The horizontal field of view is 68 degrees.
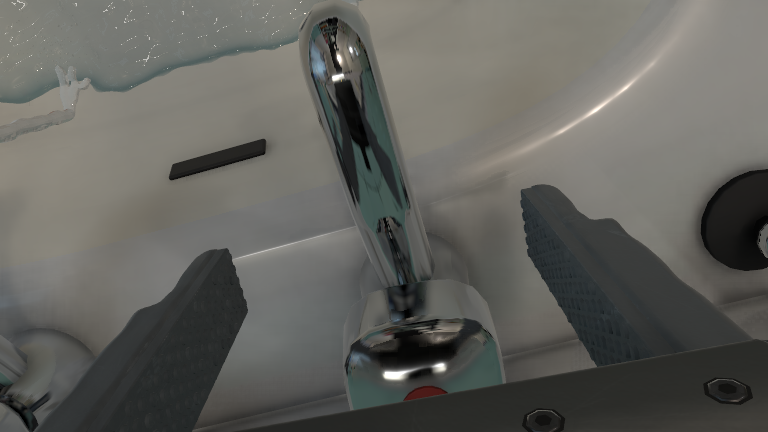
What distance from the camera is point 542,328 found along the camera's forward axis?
25.7 centimetres

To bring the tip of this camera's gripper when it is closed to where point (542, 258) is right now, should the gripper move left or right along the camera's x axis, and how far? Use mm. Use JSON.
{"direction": "right", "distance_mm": 46}

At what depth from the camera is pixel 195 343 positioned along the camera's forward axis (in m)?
0.147

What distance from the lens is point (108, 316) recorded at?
0.255 m

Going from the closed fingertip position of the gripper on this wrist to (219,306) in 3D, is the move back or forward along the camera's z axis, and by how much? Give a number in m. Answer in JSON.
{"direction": "back", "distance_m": 0.020}

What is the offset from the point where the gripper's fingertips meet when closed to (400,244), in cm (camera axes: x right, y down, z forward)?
(0.7, -0.2, 0.9)

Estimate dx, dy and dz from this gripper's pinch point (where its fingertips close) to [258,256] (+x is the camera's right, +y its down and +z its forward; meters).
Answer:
(-0.053, 0.006, 0.060)

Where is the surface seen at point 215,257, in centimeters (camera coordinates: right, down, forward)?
(-5.3, 1.3, 17.7)

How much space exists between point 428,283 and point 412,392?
0.037 meters

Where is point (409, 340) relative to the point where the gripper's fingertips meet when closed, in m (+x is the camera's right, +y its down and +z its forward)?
(0.009, 0.025, -0.019)

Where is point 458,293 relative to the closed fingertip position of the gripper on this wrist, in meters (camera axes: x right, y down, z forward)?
(0.025, 0.013, -0.004)

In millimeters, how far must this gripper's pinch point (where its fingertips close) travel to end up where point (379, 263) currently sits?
19

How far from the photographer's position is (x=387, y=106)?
17.7 centimetres

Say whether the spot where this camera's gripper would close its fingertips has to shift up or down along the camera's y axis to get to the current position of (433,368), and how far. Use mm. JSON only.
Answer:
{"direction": "down", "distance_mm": 32}

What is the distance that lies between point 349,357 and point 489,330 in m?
0.043

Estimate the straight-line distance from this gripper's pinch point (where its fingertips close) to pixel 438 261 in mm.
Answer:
45

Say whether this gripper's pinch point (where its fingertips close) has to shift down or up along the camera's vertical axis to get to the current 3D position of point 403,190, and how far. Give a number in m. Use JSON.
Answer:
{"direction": "up", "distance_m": 0.020}

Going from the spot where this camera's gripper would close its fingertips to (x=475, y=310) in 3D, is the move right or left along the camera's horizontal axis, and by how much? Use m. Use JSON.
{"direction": "right", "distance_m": 0.030}

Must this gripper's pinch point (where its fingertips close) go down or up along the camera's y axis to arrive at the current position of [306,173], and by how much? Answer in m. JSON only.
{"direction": "up", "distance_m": 0.031}

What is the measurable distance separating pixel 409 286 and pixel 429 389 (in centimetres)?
3.6
